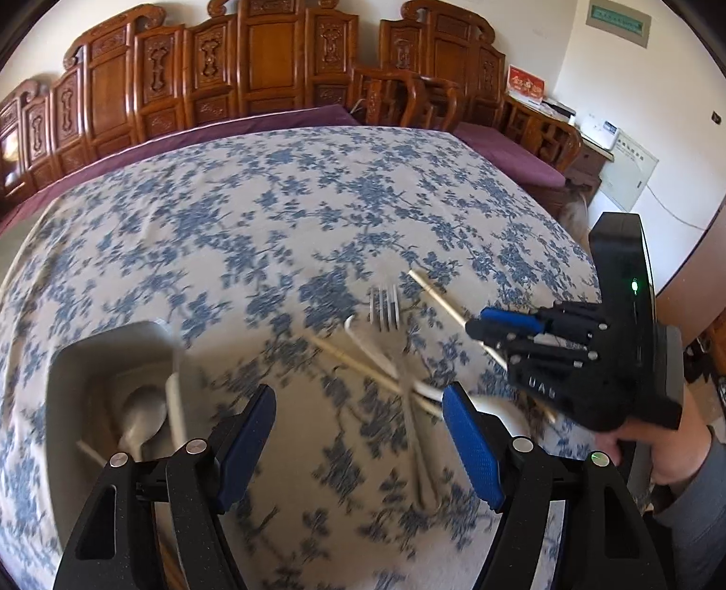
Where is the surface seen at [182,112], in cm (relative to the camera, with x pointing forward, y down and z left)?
(81.5, -73.9, 70.6)

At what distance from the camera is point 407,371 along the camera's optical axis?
21.0 centimetres

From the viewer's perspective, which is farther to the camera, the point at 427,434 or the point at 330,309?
the point at 330,309

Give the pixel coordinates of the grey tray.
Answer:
(77, 369)

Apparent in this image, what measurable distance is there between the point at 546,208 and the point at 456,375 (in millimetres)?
1136

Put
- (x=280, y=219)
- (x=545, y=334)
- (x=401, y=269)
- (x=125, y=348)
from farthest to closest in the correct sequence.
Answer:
(x=280, y=219), (x=401, y=269), (x=545, y=334), (x=125, y=348)

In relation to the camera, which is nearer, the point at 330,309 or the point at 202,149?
the point at 330,309

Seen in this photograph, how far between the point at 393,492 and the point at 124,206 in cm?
49.2

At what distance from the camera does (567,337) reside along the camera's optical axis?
0.602ft

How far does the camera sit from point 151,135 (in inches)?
32.08

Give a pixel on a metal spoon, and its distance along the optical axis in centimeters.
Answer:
(140, 419), 14.8 centimeters

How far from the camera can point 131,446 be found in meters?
0.129

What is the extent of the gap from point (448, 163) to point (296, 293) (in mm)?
406

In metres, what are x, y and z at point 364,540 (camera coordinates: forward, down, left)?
(0.130, 0.148, -0.001)

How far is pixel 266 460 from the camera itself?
0.514 feet

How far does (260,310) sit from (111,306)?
0.549 ft

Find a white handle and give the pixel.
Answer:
[173, 408]

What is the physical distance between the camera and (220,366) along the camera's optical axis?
0.636 ft

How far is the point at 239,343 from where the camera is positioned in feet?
0.684

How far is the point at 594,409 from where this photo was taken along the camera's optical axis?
4.18 inches
